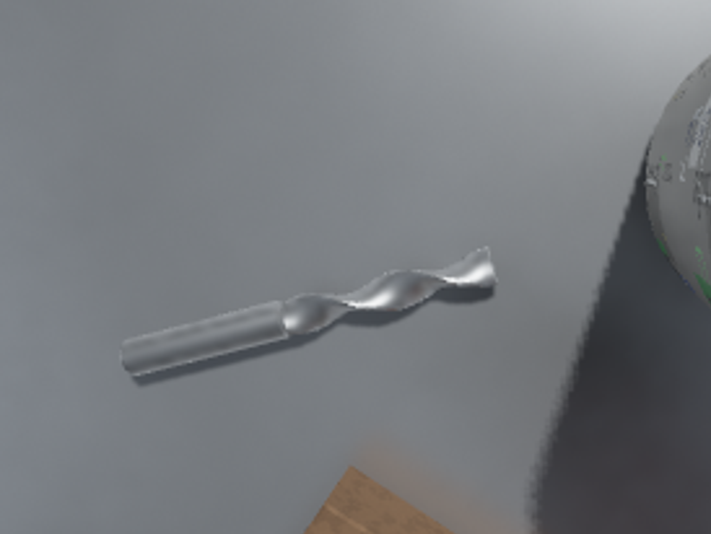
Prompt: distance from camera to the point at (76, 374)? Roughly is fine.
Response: Looks like 23 cm.

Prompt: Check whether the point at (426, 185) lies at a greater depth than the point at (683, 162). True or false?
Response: true

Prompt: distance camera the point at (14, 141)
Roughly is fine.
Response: The point at (14, 141) sits about 23 cm away.

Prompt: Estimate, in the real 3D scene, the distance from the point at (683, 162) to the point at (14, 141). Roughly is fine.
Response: approx 16 cm

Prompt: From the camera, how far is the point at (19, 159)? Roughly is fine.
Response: Close to 23 cm.

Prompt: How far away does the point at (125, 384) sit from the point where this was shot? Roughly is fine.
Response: Estimated at 23 cm.

